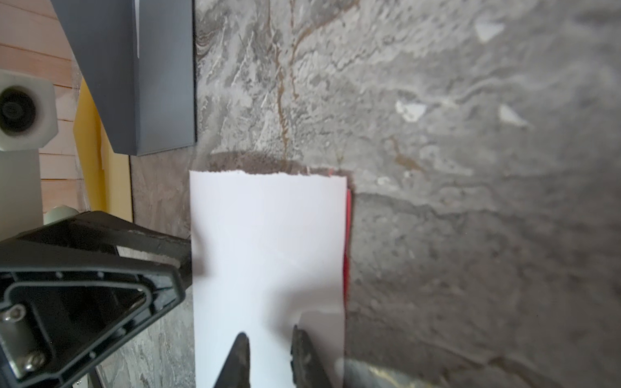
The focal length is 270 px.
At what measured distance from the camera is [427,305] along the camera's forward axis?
7.2cm

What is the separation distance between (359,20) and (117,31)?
0.22 metres

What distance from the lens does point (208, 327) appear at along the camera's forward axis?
14.0cm

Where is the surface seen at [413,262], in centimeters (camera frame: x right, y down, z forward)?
(2.5, 1.6, 7.3)

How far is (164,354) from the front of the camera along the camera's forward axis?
188 millimetres

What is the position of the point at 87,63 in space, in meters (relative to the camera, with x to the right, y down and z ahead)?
(-0.167, -0.091, 0.182)

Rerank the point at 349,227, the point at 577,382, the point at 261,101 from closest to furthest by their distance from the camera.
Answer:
the point at 577,382 < the point at 349,227 < the point at 261,101

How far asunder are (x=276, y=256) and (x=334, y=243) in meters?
0.03

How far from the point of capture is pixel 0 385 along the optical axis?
0.09m

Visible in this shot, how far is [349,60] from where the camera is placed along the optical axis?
8.2cm

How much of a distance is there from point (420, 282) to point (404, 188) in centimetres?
2.2

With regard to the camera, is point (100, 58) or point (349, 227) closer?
point (349, 227)

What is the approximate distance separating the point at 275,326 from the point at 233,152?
2.81 inches

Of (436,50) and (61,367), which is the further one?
(61,367)

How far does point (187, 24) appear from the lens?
0.14 metres

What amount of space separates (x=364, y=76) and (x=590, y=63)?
0.141 ft

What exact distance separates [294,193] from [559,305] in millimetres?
68

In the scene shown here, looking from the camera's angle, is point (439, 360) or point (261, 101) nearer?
point (439, 360)

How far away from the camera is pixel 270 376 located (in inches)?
4.28

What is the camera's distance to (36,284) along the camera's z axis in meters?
0.09

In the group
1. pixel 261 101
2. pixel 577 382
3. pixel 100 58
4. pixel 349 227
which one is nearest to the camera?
pixel 577 382

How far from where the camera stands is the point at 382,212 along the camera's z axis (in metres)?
0.08

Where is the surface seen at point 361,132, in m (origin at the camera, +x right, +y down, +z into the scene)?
(0.014, -0.016, 0.081)
